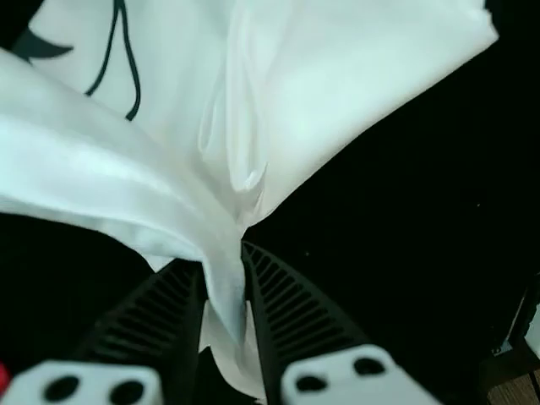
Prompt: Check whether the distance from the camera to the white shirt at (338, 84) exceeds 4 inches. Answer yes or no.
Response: yes

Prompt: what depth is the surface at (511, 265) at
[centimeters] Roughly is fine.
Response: 21 centimeters

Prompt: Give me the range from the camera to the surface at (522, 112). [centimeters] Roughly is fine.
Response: 19 centimeters

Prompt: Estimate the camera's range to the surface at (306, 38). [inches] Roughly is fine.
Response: 6 inches

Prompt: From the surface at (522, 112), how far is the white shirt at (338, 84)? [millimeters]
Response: 98 millimeters

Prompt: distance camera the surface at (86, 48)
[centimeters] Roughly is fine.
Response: 17 centimeters

